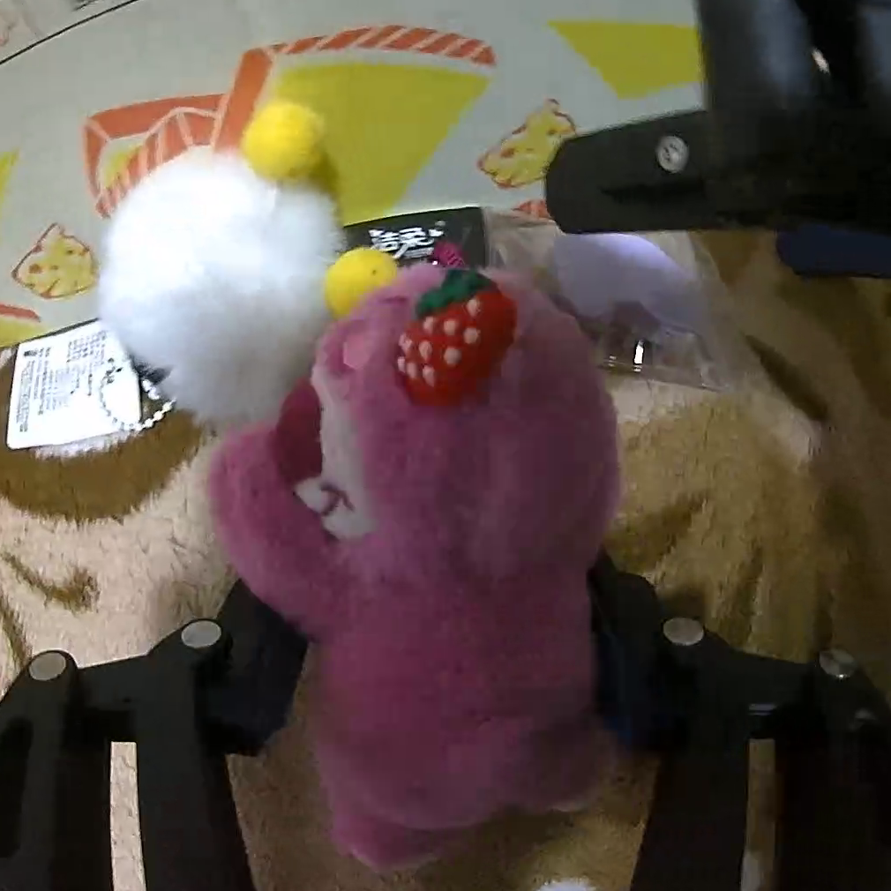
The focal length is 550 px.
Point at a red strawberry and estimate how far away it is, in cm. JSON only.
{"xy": [455, 343], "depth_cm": 6.9}
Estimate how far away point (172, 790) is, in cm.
4.5
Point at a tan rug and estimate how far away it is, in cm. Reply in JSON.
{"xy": [8, 520], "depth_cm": 12.2}
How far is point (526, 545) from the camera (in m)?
0.076
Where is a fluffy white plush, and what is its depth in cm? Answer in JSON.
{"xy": [220, 290], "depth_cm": 9.6}
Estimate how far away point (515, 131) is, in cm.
11.7
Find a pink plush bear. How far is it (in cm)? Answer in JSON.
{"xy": [440, 520], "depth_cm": 7.4}
